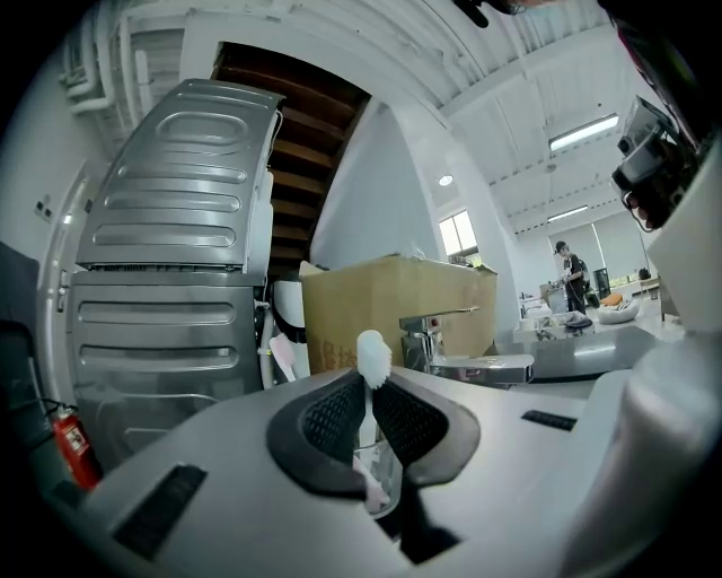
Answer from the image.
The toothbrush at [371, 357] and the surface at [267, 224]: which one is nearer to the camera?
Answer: The toothbrush at [371, 357]
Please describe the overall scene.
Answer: This is a wide-angle view of a bright indoor space with white walls and a white ceiling, seen over a gripper with dark, textured jaws. Grey metal panels stand on the left beneath a dark staircase, and a cardboard carton sits behind a chrome faucet in the centre. On the right, the room opens onto a work area where a person in dark clothing is standing.
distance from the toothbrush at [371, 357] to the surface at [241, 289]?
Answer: ~38.0 centimetres
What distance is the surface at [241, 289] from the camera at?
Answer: ~34.6 centimetres
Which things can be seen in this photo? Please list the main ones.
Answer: The photo shows a gripper, a toothbrush, a cardboard box, a faucet, metal appliance panels, a staircase, a fire extinguisher and a person.
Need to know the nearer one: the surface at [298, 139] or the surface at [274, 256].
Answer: The surface at [298, 139]
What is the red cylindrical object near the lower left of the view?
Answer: A fire extinguisher.
